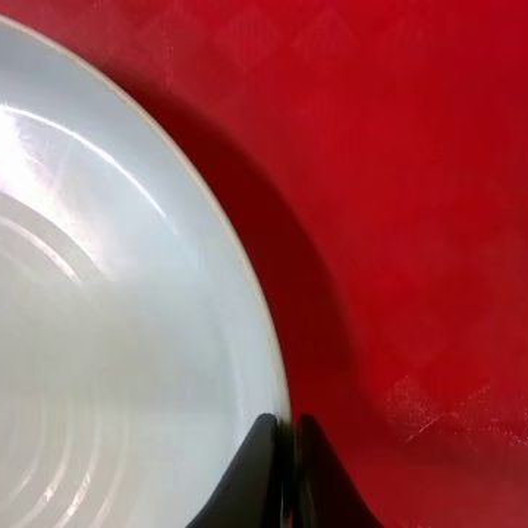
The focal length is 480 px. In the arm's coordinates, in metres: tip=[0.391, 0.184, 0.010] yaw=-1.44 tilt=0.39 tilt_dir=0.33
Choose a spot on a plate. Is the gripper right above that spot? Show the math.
Plate: pixel (27, 294)
Going straight down, the gripper lands at: (292, 405)
Offset right in the picture ≈ -0.062 m
Offset up in the picture ≈ 0.026 m
Picture right, in the arm's axes = (cos(yaw), sin(yaw)) = (cos(-1.44), sin(-1.44)) = (0.130, -0.991)
Picture up, in the arm's axes = (-sin(yaw), cos(yaw)) = (0.991, 0.130)
Move = offset right × picture right + offset up × picture up = -0.062 × (0.130, -0.991) + 0.026 × (0.991, 0.130) = (0.018, 0.065) m
New position = tip + move = (0.391, 0.184) + (0.018, 0.065) = (0.409, 0.249) m
Length of the move = √(0.018² + 0.065²) = 0.067 m
Lined up (within 0.02 m)? 0.067 ≥ 0.02, so no
